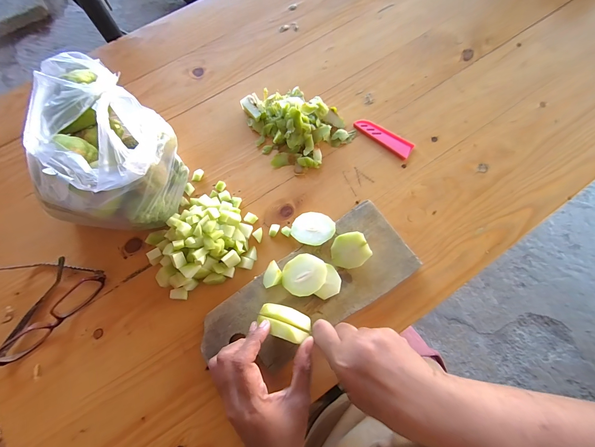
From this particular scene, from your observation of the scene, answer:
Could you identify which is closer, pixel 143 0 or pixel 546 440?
pixel 546 440

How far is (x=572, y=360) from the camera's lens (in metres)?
0.95

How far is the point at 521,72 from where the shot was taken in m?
0.42

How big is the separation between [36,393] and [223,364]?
9.38 inches

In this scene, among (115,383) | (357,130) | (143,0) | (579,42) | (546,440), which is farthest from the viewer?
(143,0)

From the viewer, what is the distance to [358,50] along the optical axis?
43.6 centimetres

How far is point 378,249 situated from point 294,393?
181mm

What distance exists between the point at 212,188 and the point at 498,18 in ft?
1.79

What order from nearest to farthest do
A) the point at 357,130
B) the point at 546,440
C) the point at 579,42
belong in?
the point at 546,440 → the point at 357,130 → the point at 579,42

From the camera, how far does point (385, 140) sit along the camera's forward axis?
15.13 inches

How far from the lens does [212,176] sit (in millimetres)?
376

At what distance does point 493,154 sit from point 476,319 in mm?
874

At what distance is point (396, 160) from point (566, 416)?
12.04 inches

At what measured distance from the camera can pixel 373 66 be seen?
1.404 feet

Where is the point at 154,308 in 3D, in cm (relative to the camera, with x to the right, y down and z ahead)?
(-17.2, 10.1, 32.6)

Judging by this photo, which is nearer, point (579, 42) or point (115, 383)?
point (115, 383)

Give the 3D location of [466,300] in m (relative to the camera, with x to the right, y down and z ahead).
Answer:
(0.643, 0.291, 1.035)

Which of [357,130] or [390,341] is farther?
[357,130]

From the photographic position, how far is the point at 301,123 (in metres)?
0.37

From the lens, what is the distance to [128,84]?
0.42 metres

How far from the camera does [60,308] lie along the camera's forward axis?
31.5 centimetres

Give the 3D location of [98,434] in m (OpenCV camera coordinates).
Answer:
(-0.216, 0.228, 0.294)

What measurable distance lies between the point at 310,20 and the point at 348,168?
27.1 centimetres
